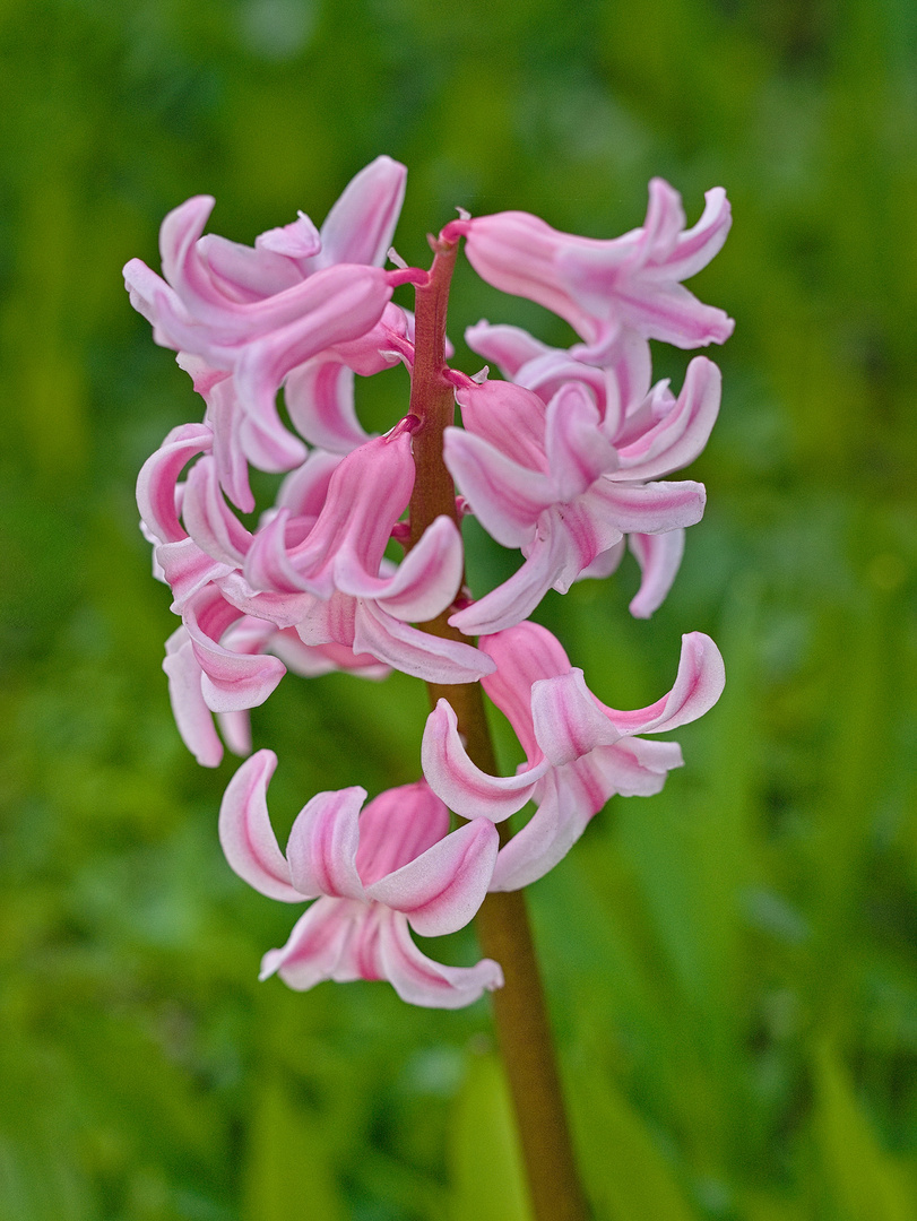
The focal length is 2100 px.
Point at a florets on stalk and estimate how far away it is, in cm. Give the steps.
Pixel: (417, 493)
Endpoints: (399, 170), (399, 994)
Size in the image = 994 - 170 = 824 px
True size ≈ 10.3 cm
Depth = focal length * true size / size in the image = 2100 * 10.3 / 824 = 26.2 cm
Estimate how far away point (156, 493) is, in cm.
27.3
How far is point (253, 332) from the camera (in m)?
0.252
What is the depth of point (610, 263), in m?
0.242
